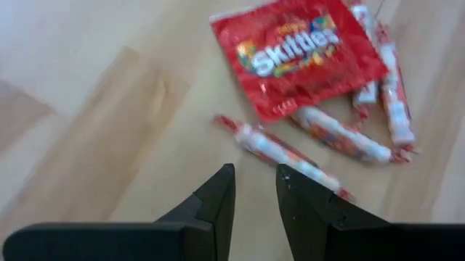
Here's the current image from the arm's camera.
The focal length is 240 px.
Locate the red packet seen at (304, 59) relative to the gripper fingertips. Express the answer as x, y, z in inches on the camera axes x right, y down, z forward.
1.1, -2.4, 0.9

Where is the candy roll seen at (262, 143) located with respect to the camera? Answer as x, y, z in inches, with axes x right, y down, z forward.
0.6, 0.2, 5.0

